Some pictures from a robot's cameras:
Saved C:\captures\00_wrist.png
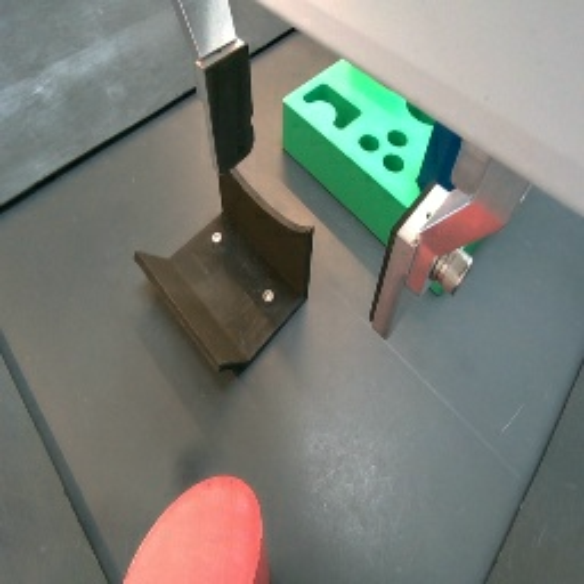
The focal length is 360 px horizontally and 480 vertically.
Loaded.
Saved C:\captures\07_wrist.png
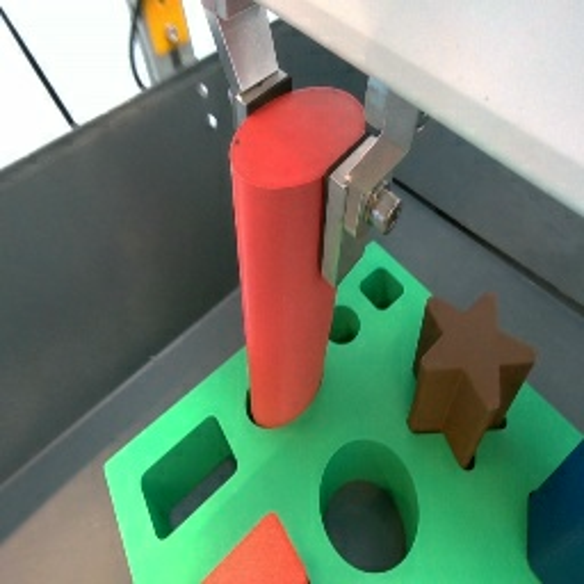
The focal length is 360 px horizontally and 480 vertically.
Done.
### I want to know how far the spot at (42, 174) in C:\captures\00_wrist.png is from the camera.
39.9 centimeters

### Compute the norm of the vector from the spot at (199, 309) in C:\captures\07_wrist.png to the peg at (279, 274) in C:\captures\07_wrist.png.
21.2 centimeters

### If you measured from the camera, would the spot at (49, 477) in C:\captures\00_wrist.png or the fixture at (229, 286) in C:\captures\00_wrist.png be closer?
The spot at (49, 477) in C:\captures\00_wrist.png

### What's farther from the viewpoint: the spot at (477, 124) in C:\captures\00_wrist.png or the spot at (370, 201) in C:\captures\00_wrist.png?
The spot at (370, 201) in C:\captures\00_wrist.png

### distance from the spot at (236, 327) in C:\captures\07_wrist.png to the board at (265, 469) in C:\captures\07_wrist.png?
13.3 centimeters

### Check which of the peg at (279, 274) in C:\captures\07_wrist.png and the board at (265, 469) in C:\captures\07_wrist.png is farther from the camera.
The board

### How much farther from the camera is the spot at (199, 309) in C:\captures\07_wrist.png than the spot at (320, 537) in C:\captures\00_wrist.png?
7.4 centimeters

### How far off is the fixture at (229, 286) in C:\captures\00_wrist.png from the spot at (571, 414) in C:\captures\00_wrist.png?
29.9 centimeters

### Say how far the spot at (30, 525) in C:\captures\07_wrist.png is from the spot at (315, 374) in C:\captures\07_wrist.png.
22.6 centimeters

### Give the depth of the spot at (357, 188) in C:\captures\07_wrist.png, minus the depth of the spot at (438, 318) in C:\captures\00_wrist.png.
-23.4 centimeters

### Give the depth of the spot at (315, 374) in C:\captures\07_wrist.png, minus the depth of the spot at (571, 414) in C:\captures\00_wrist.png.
-8.6 centimeters

